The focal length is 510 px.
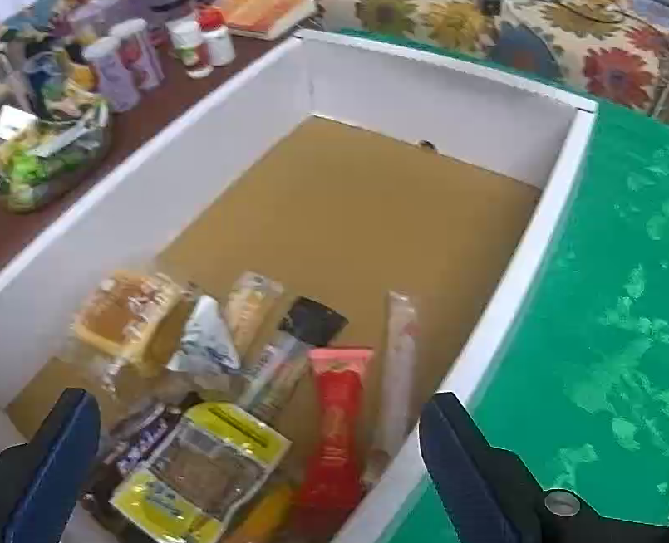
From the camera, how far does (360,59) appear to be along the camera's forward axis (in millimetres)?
476

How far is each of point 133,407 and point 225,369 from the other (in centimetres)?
7.9

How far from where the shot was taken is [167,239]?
1.499 ft

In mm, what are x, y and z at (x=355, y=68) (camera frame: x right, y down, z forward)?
(25, -202, 486)

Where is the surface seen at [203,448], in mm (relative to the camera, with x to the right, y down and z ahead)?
(-83, 117, 314)

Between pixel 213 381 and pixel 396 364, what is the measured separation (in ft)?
0.43

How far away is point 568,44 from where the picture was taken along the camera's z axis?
77.4 cm

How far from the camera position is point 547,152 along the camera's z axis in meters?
0.42

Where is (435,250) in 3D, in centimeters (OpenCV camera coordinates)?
(8.4, -1.7, 42.4)

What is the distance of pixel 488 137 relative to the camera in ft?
1.49

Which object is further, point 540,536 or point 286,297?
point 286,297

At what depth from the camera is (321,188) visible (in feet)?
1.59

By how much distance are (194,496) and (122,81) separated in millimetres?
690

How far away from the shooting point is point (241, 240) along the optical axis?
452 mm

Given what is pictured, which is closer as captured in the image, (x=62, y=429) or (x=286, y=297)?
(x=62, y=429)

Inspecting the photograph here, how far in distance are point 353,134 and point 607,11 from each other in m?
0.74

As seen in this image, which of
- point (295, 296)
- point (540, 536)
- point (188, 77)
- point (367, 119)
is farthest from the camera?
point (188, 77)

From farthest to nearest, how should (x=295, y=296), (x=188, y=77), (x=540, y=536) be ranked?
(x=188, y=77)
(x=295, y=296)
(x=540, y=536)

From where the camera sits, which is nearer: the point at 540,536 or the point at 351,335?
the point at 540,536

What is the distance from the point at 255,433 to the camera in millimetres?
321

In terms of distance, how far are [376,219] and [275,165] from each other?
0.425 ft

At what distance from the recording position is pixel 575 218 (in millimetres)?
433

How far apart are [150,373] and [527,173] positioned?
371 mm
